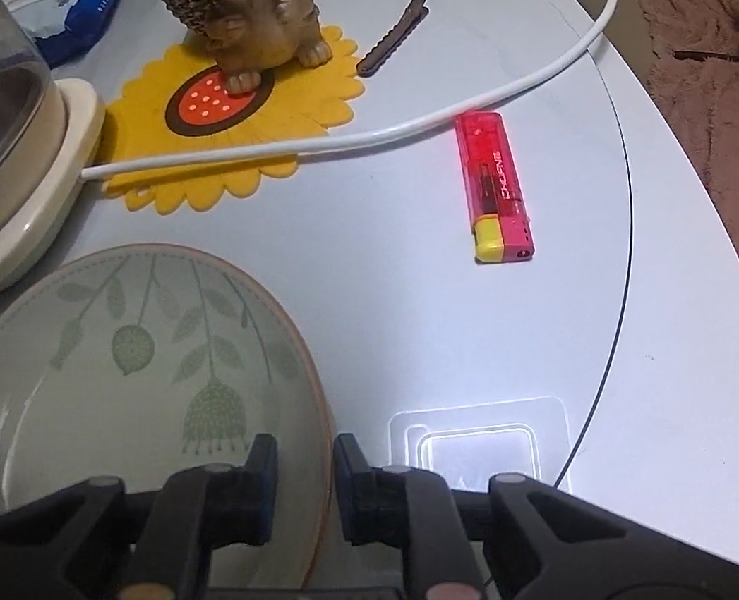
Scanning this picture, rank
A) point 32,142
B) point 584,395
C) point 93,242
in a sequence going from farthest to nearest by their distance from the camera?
1. point 93,242
2. point 32,142
3. point 584,395

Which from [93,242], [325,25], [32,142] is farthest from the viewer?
[325,25]

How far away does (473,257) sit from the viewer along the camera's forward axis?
21.5 cm

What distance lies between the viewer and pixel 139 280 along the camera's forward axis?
0.18m

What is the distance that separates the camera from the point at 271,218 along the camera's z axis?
0.791 ft

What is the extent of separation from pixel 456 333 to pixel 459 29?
20.5 cm

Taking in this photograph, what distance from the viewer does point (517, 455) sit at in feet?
0.57

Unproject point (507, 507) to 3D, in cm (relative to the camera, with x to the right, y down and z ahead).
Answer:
(2.4, 3.5, 8.2)

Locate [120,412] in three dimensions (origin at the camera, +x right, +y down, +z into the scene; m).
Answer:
(-0.095, 0.043, 0.182)

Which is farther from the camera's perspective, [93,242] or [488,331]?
[93,242]

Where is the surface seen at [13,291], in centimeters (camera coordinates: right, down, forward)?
(-20.1, -0.6, 24.9)

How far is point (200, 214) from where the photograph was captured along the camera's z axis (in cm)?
25.1

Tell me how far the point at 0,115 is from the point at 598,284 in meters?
0.29

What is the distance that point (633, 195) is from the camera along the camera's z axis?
233 mm

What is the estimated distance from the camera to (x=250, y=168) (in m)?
0.26

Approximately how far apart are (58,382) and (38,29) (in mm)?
342

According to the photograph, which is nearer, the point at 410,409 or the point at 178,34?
the point at 410,409

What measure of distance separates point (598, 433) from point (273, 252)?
0.16m

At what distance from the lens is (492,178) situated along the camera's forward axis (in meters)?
0.23

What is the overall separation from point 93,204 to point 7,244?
0.200 feet

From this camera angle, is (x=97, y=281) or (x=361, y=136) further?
(x=361, y=136)

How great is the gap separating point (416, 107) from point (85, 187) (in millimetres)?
199

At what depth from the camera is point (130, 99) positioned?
31.2cm
